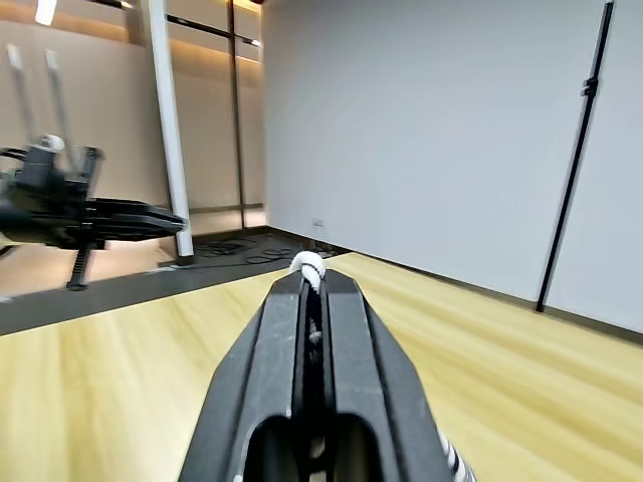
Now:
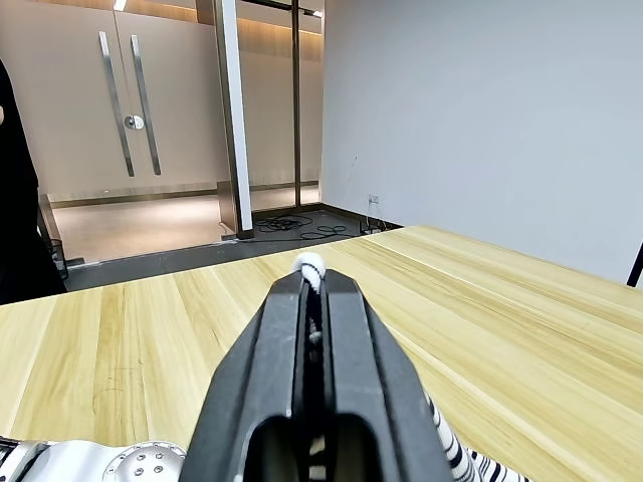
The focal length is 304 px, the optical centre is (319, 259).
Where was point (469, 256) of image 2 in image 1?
[395, 286]
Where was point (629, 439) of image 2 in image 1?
out of view
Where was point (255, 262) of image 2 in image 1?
[166, 304]
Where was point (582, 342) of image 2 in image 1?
[490, 379]
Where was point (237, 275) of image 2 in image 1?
[140, 322]
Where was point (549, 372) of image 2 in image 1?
[456, 417]
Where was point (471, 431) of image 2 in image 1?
out of view
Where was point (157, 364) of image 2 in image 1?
[11, 448]
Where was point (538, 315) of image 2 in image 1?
[451, 350]
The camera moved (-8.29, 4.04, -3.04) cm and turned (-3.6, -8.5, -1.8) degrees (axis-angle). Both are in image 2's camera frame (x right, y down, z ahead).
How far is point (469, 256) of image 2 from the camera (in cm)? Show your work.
In image 1: (395, 286)
Lens distortion: small
Without the rotation = (395, 286) rotated by (3.6, 8.5, 1.8) degrees = (444, 271)
Disparity in x = 444 - 469 = -25 px
Pixels from centre = 444 - 319 = 125 px
Depth = (focal length · move right - pixels from centre · move ahead) / disparity = (304 · (-8.29) - 125 · (-3.04)) / (-25) = (-2520.16 - (-380)) / (-25) = -2140.16 / (-25) = 85.6 cm
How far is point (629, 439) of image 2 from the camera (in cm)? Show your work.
In image 1: out of view, so can't triangulate
Estimated depth ≈ 33.5 cm
